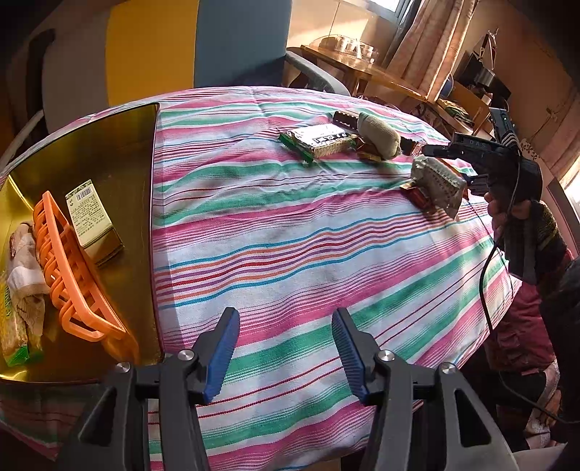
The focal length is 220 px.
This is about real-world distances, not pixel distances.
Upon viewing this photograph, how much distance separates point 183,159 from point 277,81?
83.3 centimetres

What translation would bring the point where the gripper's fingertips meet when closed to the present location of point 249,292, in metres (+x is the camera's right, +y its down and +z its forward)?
(-0.026, -0.006, 0.028)

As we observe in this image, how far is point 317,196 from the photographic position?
0.23 metres

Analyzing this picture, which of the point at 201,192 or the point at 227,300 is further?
the point at 201,192

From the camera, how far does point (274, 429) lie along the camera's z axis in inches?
4.40

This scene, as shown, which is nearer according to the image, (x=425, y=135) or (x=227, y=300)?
(x=227, y=300)

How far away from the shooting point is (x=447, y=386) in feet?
0.17

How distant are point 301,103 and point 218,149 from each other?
0.698 ft

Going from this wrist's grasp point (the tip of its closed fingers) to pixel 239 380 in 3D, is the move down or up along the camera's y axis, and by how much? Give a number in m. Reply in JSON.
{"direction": "down", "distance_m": 0.047}

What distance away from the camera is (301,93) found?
1.228 feet

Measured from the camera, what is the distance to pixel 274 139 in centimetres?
26.1

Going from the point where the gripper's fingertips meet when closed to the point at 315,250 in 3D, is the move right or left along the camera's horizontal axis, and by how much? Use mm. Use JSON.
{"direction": "right", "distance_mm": 26}

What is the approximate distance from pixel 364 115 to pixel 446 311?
280 mm

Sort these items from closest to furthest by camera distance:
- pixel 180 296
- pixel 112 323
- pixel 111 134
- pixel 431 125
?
pixel 112 323, pixel 180 296, pixel 111 134, pixel 431 125

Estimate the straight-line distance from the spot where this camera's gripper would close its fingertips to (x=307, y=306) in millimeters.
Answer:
34

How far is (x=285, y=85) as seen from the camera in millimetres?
1046

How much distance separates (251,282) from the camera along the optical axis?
163 mm

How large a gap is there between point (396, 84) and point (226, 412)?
1134mm

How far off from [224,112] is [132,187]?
0.620ft

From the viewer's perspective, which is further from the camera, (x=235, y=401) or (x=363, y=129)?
(x=363, y=129)

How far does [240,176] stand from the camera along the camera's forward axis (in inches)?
8.59

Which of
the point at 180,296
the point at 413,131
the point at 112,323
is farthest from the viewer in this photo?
the point at 413,131

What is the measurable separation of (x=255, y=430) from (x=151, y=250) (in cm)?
12.7

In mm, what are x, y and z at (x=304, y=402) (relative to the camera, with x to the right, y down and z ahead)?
(13, 99, 123)

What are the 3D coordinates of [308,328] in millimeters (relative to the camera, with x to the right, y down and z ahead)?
(17, 54, 152)

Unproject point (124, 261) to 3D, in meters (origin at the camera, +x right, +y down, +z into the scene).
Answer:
(-0.131, 0.006, 0.147)

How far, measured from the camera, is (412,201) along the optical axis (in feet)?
0.85
